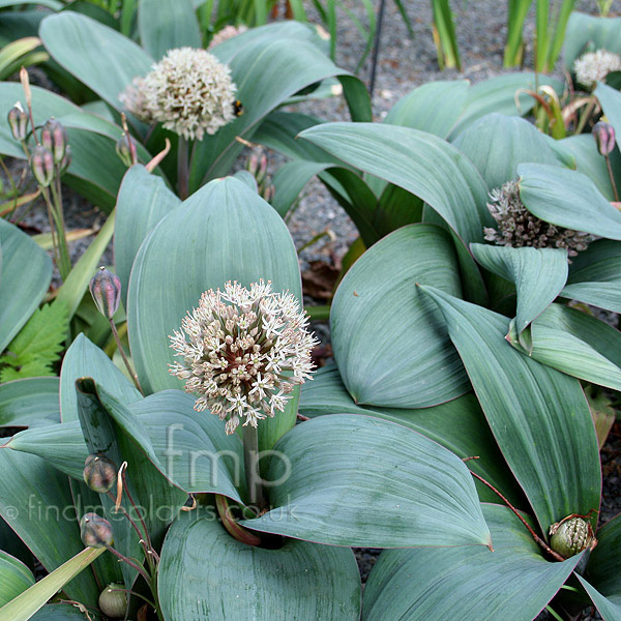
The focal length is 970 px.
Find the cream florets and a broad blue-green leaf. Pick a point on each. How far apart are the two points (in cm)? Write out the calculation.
Cream florets: at (243, 352), depth ≈ 47.9 cm
Broad blue-green leaf: at (370, 486), depth ≈ 48.3 cm
Difference across the image ≈ 9.2 cm
Depth difference = 48.3 - 47.9 = 0.4 cm
Distance = sqrt(difference across the image^2 + depth difference^2) = sqrt(9.2^2 + 0.4^2) = 9.2 cm
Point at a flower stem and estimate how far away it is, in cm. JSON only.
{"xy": [253, 466], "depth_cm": 52.5}
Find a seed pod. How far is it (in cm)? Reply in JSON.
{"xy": [106, 292], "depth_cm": 54.2}
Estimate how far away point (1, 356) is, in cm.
69.7
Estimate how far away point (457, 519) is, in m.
0.461
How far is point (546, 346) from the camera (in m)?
0.596
